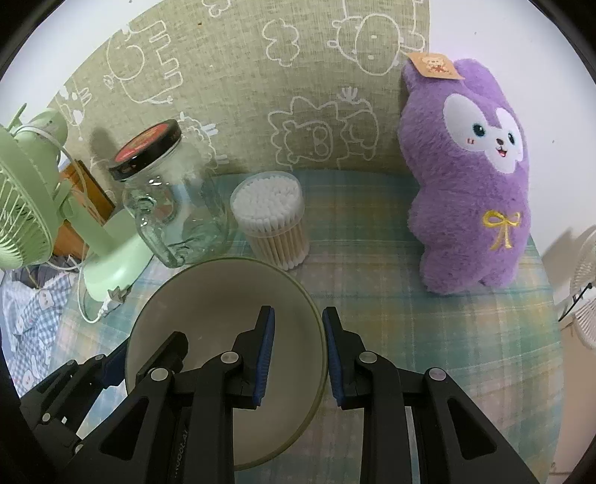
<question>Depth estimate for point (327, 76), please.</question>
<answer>18.7cm</answer>
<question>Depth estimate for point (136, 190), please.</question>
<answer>14.7cm</answer>
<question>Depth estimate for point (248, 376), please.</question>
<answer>6.9cm</answer>
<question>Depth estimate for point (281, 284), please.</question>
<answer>12.6cm</answer>
